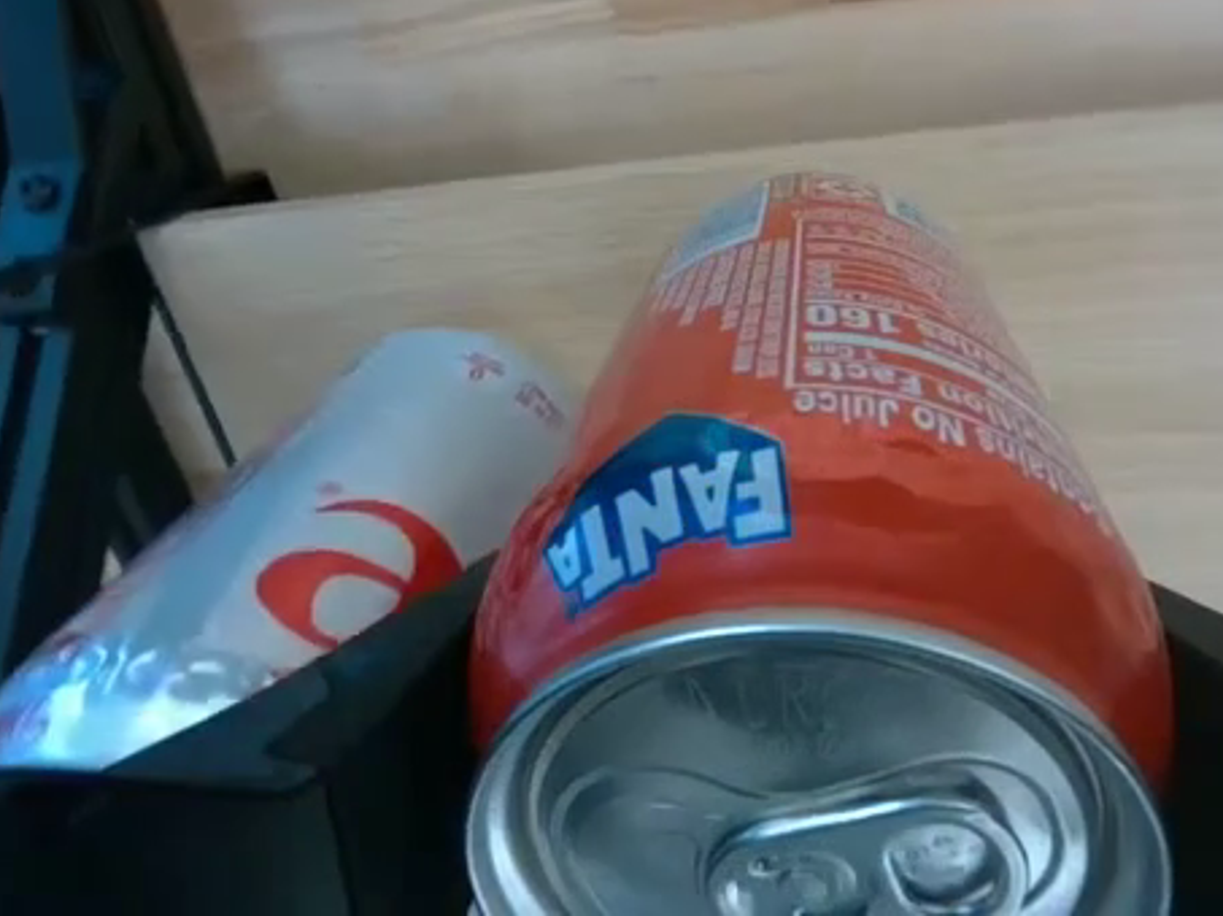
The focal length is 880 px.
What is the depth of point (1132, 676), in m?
0.07
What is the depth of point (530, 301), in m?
0.19
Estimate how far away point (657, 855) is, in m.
0.07
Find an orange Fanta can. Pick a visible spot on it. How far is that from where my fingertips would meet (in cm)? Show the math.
Where the fingertips would meet: pixel (793, 591), depth ≈ 11.0 cm
Orange Fanta can: pixel (827, 579), depth ≈ 6.2 cm
Forward = object depth - fingertip depth = 6.2 - 11.0 = -4.8 cm
Right of the fingertips ≈ -0.2 cm
Down from the fingertips ≈ -0.9 cm
Straight-line distance = sqrt(forward^2 + right^2 + down^2) = sqrt((-4.8)^2 + (-0.2)^2 + (-0.9)^2) = 4.9 cm
